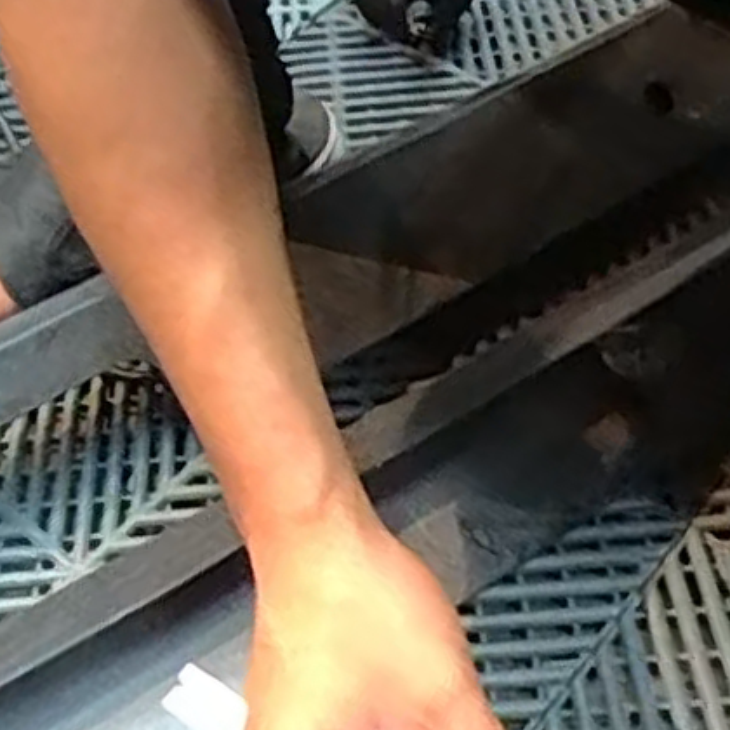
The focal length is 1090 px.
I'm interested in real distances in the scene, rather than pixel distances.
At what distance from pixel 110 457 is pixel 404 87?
1.040 feet

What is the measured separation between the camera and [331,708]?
334 mm

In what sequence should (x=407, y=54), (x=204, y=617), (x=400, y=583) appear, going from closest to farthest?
(x=400, y=583)
(x=204, y=617)
(x=407, y=54)

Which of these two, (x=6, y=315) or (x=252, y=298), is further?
(x=6, y=315)

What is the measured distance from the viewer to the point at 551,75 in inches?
23.84

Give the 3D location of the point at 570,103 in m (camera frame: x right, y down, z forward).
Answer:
(0.114, -0.145, 0.605)

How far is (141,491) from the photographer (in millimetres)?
528

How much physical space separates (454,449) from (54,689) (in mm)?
209

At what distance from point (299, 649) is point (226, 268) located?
124 millimetres

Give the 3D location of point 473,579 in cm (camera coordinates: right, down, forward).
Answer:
(4.8, 9.5, 48.9)

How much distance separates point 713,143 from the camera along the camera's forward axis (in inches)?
24.44

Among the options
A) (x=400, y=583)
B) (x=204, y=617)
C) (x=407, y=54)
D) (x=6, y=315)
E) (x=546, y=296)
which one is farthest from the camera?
(x=407, y=54)

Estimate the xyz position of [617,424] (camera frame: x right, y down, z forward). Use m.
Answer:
(0.120, 0.028, 0.526)

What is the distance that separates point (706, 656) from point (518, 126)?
28.8 cm

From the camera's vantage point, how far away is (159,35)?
33.3cm

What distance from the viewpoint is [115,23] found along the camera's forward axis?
0.33m

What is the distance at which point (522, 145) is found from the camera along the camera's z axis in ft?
1.94

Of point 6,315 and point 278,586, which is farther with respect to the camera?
point 6,315

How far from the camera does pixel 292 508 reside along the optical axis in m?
0.35

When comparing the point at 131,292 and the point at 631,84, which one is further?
the point at 631,84

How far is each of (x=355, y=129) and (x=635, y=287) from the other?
0.691 feet

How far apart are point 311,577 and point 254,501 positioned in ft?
0.10

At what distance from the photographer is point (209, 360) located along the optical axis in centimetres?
35.2
